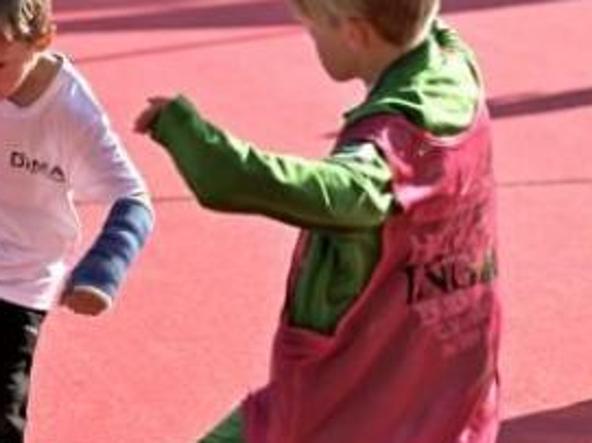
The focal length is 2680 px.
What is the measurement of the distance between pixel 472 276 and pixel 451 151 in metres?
0.23

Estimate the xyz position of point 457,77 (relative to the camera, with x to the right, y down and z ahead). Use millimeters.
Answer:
(264, -235, 4411)

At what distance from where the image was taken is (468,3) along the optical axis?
720 inches

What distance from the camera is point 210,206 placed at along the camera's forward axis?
12.6ft

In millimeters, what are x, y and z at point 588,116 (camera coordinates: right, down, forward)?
(1401, -501, 12969)

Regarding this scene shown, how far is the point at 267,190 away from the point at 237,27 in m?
13.1

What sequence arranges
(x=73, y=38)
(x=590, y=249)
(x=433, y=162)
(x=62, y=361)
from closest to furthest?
(x=433, y=162), (x=62, y=361), (x=590, y=249), (x=73, y=38)

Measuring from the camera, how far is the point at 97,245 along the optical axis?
4.96 meters

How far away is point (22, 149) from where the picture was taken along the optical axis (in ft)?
18.1

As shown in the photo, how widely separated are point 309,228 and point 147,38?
12.5 m

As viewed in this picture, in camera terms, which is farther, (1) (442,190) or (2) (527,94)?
(2) (527,94)

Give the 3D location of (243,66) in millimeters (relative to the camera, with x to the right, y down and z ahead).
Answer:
(-292, -861, 14927)

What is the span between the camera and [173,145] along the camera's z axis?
153 inches

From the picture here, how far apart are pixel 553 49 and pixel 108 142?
34.3 ft

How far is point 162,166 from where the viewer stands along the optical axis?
11.6m

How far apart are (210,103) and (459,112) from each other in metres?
9.18

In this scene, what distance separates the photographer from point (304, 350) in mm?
4330

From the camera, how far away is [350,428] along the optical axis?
433 cm

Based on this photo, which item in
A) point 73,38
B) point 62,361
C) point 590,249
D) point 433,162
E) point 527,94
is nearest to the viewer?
point 433,162

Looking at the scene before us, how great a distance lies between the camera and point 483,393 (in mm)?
4496

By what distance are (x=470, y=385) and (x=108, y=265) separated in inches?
31.3

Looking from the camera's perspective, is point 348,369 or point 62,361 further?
point 62,361
